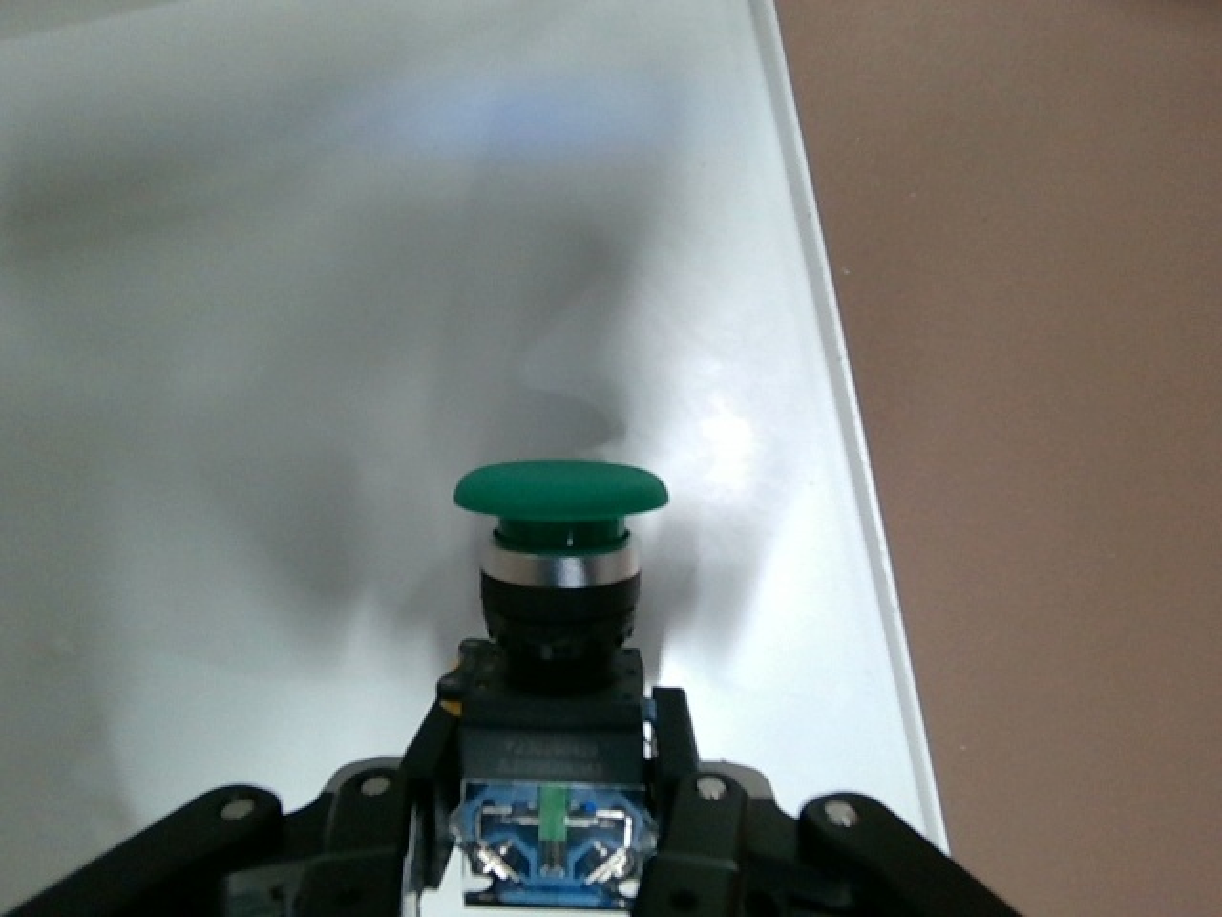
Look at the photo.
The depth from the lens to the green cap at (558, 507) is 13 centimeters.
